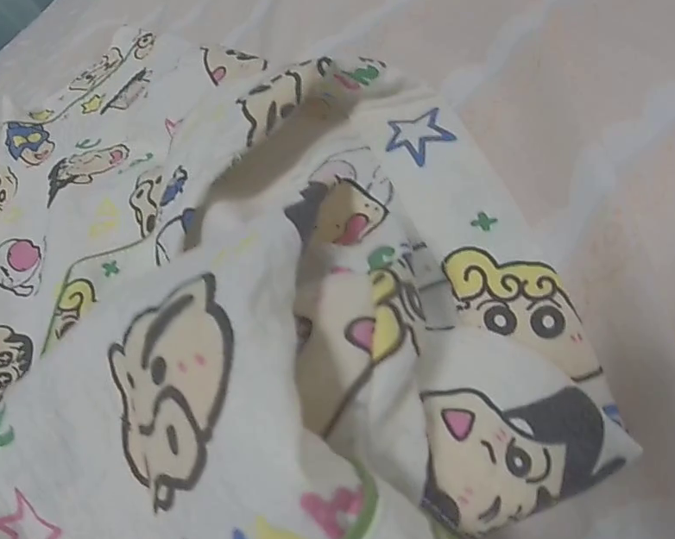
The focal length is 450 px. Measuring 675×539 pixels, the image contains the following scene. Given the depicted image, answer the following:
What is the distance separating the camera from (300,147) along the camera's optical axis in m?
0.181

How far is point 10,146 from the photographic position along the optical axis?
0.270 metres

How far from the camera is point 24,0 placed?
1111 mm

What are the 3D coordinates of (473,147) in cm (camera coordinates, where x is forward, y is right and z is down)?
(15.9, 4.7, -4.1)

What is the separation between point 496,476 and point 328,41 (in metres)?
0.207

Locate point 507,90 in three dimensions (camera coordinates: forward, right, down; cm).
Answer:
(17.1, 6.5, -6.7)

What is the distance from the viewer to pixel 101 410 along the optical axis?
0.088 m

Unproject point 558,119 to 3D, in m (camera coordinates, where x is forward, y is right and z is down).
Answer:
(0.158, 0.077, -0.053)

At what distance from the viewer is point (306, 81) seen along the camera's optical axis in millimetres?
165

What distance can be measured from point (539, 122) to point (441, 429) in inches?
4.73

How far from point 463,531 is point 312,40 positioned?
0.223 meters

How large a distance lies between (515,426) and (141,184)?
18.9 centimetres

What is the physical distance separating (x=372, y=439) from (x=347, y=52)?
0.191 metres

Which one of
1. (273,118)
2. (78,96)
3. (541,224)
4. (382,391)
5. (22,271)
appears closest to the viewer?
(382,391)

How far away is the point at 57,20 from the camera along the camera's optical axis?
2.220ft

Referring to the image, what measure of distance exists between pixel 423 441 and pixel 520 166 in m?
0.106

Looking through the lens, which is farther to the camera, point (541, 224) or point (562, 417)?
point (541, 224)

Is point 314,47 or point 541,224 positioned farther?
point 314,47

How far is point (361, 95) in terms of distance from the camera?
18.0 centimetres

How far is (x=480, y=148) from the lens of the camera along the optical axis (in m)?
0.161

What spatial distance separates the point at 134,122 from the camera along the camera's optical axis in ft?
0.796

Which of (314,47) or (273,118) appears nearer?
(273,118)

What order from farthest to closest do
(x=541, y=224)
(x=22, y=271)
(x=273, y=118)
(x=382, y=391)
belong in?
(x=22, y=271) → (x=273, y=118) → (x=541, y=224) → (x=382, y=391)
